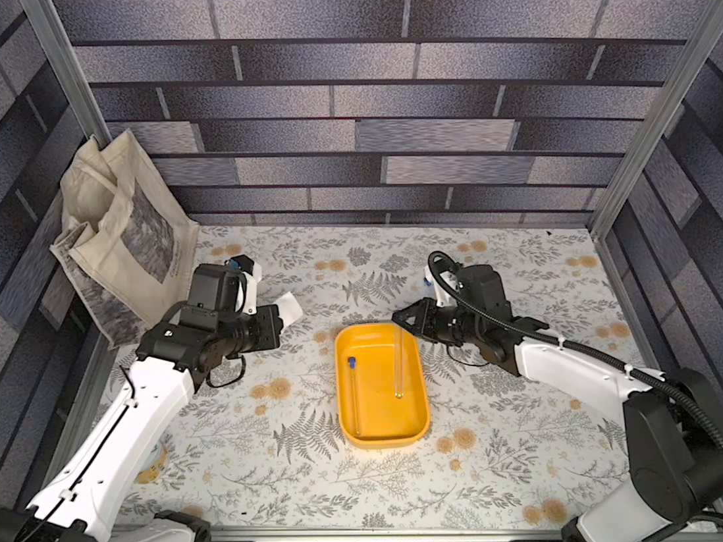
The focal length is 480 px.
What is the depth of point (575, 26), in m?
0.90
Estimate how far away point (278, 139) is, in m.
1.08
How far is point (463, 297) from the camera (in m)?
0.73
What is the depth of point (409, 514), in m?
0.81
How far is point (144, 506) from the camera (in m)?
0.82
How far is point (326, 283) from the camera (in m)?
1.12
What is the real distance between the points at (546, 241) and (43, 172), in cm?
112.4
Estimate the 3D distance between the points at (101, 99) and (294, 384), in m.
0.71
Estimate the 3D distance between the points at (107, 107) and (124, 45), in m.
0.15
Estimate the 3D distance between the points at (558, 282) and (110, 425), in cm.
99.3
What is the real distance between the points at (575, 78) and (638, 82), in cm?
12.7
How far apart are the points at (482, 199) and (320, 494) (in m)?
0.80
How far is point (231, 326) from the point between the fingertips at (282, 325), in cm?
16.3
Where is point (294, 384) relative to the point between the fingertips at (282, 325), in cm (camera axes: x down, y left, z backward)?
13.5, -0.5, -15.0
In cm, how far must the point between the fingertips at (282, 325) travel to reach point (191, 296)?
23.2
